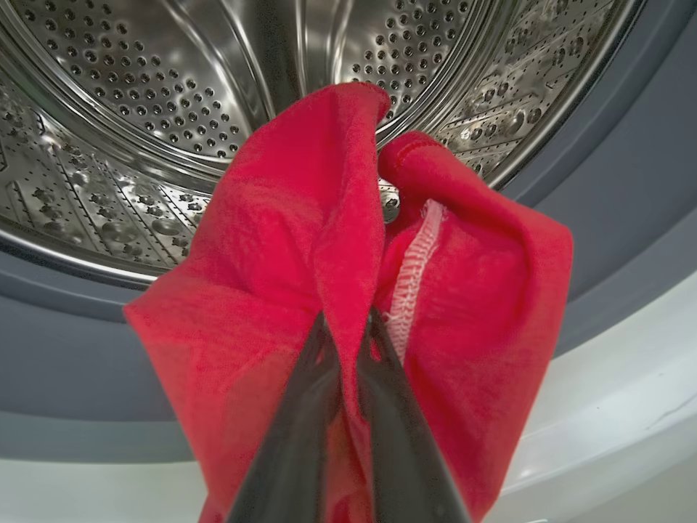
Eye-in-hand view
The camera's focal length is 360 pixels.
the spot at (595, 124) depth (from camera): 12.0 centimeters
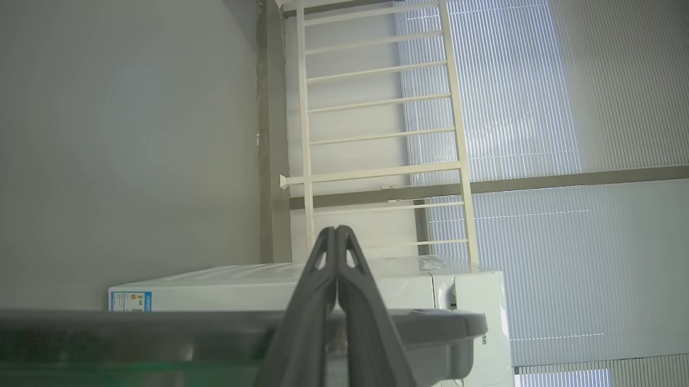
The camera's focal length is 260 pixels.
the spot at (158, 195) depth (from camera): 67.6 centimeters
